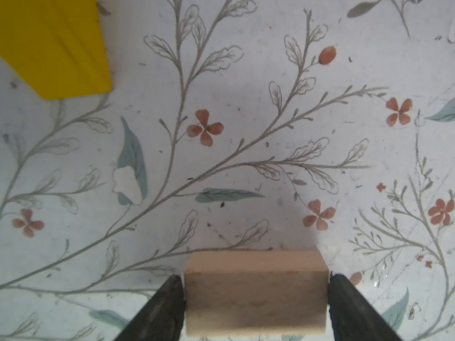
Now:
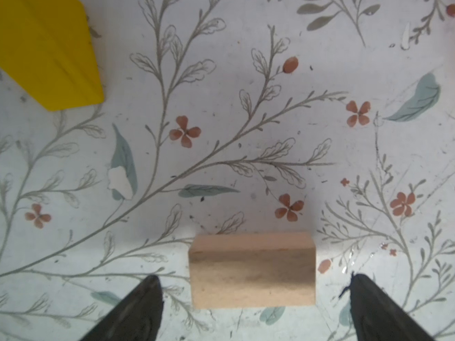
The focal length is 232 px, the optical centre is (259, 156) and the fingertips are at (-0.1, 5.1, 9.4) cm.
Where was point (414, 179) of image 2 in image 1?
out of view
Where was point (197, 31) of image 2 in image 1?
[223, 13]
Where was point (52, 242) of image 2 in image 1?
[44, 253]
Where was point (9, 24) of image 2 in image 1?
out of view
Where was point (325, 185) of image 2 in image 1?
[359, 191]
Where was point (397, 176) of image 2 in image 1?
[437, 181]
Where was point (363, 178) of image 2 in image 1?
[400, 184]
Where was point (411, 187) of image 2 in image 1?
[451, 194]
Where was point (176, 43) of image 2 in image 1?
[199, 25]
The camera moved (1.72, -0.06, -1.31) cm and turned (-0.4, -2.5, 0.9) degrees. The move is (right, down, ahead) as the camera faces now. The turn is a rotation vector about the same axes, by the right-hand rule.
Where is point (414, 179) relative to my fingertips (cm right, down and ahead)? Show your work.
Match in image 1: out of view, so can't triangulate
Depth ≈ 11.6 cm
Right of the camera ≈ 7.9 cm
Down from the camera ≈ 1.1 cm
From the fingertips = (right, down, depth) - fingertips = (7.9, 1.1, 11.6) - (-0.1, 5.1, 9.4) = (8.0, -4.0, 2.2) cm
Is that point where the fingertips would close? no
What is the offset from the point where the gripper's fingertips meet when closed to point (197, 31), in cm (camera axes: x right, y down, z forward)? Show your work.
Match in image 1: (223, 13)
Lens distortion: small
Without the rotation = (223, 13) rotated by (0.4, 2.5, -0.9) degrees = (231, 12)
Shift in x = 231 - 197 = 34 px
Pixels from centre = 231 - 259 = -28 px
Depth = (focal length * move right - pixels from centre * move ahead) / shift = (232 * 1.72 - (-28) * (-1.31)) / 34 = (399.04 - 36.68) / 34 = 362.36 / 34 = 10.7 cm
Right of the camera ≈ -2.8 cm
Down from the camera ≈ -5.3 cm
From the fingertips = (right, down, depth) - fingertips = (-2.8, -5.3, 10.7) - (-0.1, 5.1, 9.4) = (-2.7, -10.4, 1.3) cm
Is that point where the fingertips would close? no
